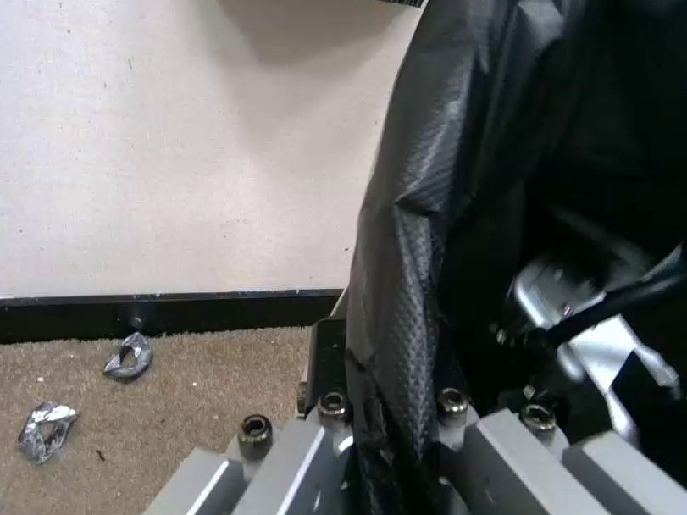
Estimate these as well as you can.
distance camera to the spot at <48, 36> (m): 0.388
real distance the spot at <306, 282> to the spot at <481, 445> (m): 0.549
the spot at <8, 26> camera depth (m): 0.376
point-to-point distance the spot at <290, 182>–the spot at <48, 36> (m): 0.270
